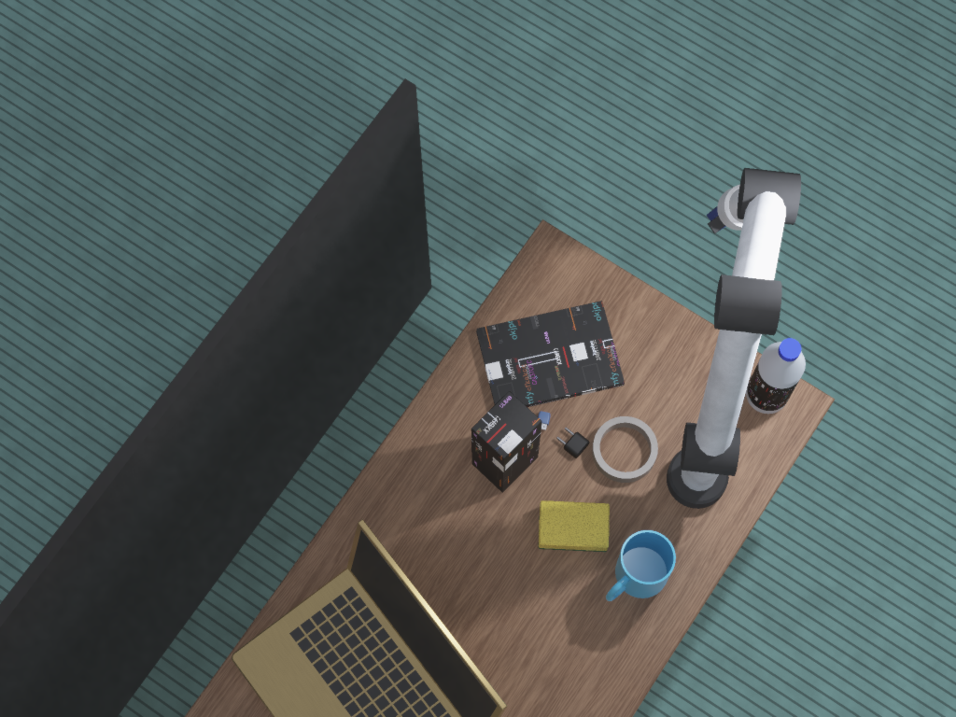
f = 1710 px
Do you know how wide the roll of tape is (feet)? -> 0.3 ft
